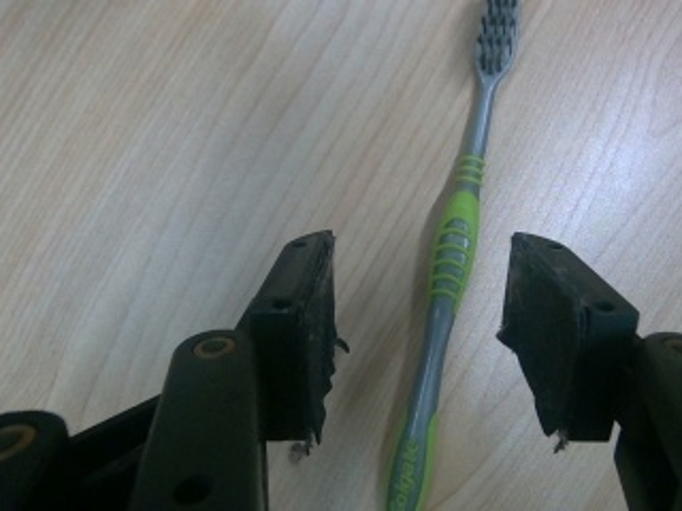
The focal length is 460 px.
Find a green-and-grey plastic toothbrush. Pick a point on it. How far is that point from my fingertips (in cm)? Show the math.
Where the fingertips would meet: pixel (418, 286), depth ≈ 11.4 cm
Green-and-grey plastic toothbrush: pixel (450, 277), depth ≈ 14.7 cm
Ahead = object depth - fingertip depth = 14.7 - 11.4 = 3.3 cm
Right of the fingertips ≈ 1.3 cm
Down from the fingertips ≈ -0.1 cm
Distance = sqrt(ahead^2 + right^2 + down^2) = sqrt(3.3^2 + 1.3^2 + (-0.1)^2) = 3.5 cm
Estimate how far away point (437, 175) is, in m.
0.15
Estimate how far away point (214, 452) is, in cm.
5.3
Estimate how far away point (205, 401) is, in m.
0.06
